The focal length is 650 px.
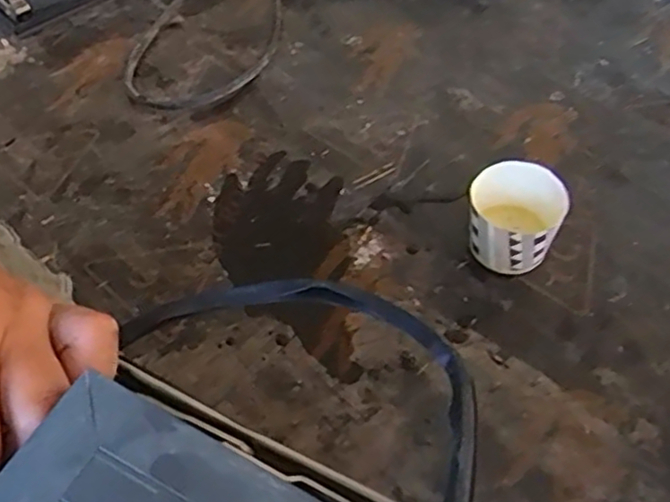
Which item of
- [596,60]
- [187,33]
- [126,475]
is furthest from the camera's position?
[187,33]

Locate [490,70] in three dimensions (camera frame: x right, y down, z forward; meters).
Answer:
(0.134, -0.156, 0.560)

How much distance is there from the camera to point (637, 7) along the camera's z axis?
60.5cm

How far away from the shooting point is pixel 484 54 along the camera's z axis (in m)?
0.572

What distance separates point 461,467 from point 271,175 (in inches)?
13.55

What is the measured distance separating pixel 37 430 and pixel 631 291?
0.354 meters

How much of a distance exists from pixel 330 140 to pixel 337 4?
0.193 meters

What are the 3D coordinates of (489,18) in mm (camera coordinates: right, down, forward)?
(147, -221, 615)

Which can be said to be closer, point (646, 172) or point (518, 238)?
point (518, 238)

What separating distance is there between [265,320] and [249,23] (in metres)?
0.341

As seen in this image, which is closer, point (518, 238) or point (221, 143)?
point (518, 238)

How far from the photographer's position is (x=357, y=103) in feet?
1.786

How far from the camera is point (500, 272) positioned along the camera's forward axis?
1.398 ft

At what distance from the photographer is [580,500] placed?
1.096 ft

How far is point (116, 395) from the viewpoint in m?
0.194

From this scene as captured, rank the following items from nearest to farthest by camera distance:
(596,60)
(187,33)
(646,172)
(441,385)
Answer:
(441,385) → (646,172) → (596,60) → (187,33)

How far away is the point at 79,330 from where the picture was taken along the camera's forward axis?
21.5 centimetres

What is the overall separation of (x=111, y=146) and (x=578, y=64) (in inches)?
15.81

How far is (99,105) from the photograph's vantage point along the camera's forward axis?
0.557 metres

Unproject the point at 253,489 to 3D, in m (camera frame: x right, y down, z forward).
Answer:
(-0.023, 0.068, 0.187)

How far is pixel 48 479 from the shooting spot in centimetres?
18.0

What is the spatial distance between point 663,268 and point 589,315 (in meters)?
0.064

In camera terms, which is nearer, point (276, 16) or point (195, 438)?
point (195, 438)
